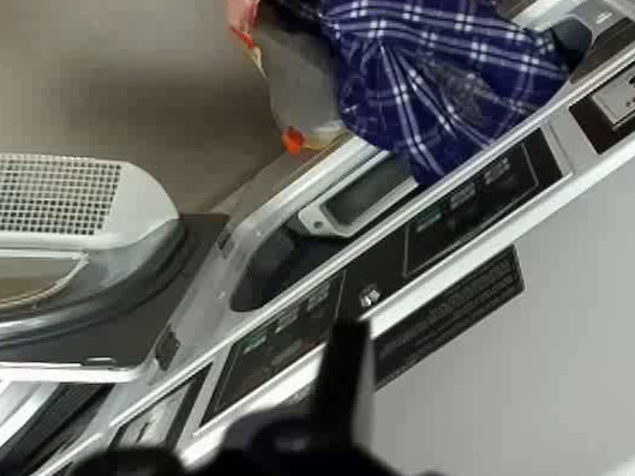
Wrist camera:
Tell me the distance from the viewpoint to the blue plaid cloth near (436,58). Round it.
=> about 1.19 metres
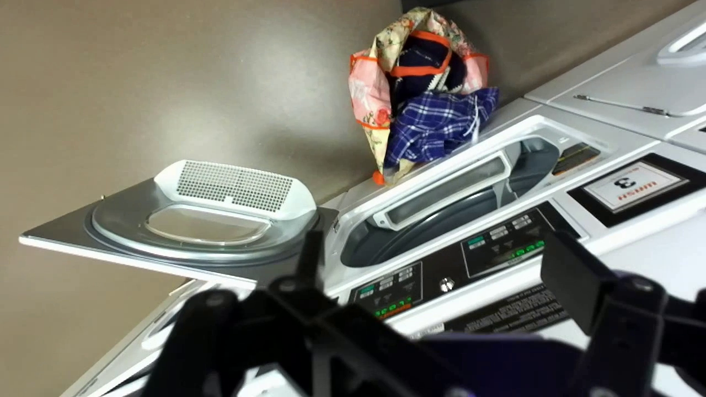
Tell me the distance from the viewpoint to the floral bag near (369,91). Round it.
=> about 1.16 metres
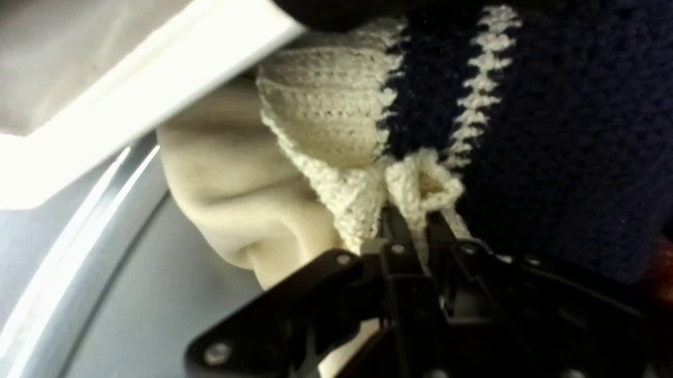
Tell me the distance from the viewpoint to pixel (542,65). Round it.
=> about 0.14 metres
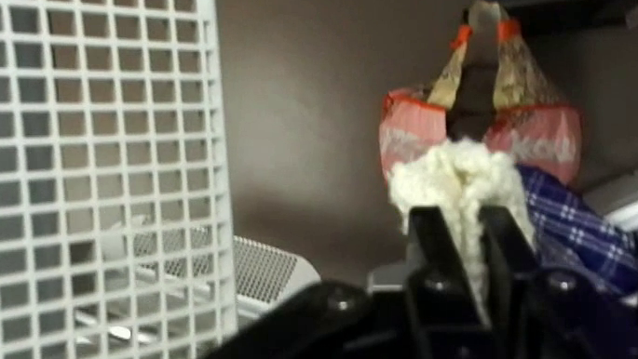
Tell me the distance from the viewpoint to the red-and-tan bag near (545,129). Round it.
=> about 1.40 metres
